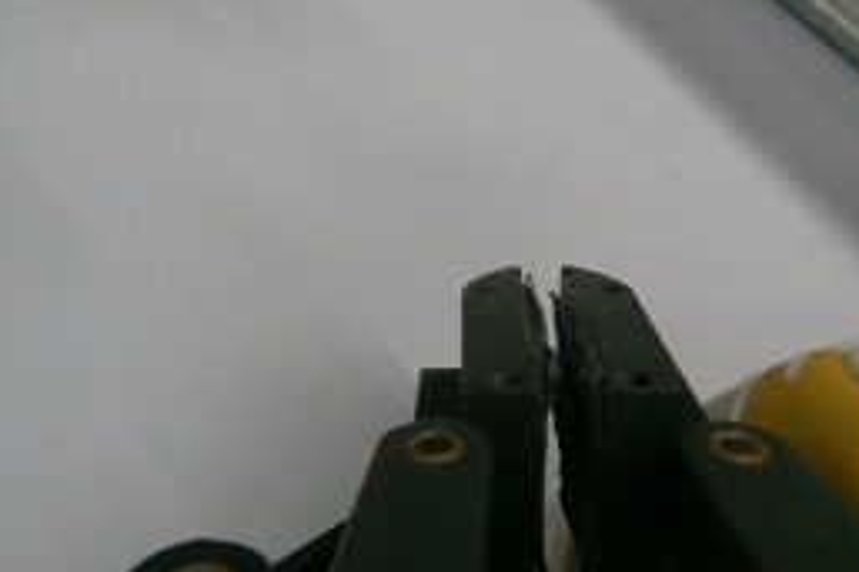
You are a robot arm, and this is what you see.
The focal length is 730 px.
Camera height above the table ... 5 inches
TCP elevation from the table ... 1 inch
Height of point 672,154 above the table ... 0 inches
